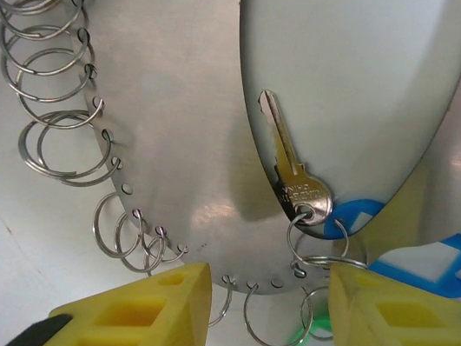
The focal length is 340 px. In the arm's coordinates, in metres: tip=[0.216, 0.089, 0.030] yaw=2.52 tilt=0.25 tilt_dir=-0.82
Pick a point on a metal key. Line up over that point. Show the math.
Metal key: at (289, 162)
Where the gripper would land: (283, 243)
Gap right in the picture ≈ 0.002 m
Gap up in the picture ≈ 0.028 m
Picture right, in the arm's axes = (cos(yaw), sin(yaw)) = (cos(2.52), sin(2.52)) = (-0.813, 0.582)
Picture up, in the arm's axes = (-sin(yaw), cos(yaw)) = (-0.582, -0.813)
Move = gap right × picture right + gap up × picture up = 0.002 × (-0.813, 0.582) + 0.028 × (-0.582, -0.813) = (-0.018, -0.022) m
Goal = tip + move = (0.216, 0.089) + (-0.018, -0.022) = (0.198, 0.067) m
Distance to move = √((-0.018)² + (-0.022)²) = 0.028 m
Lined up before the move (within 0.02 m)? 0.028 ≥ 0.02, so no
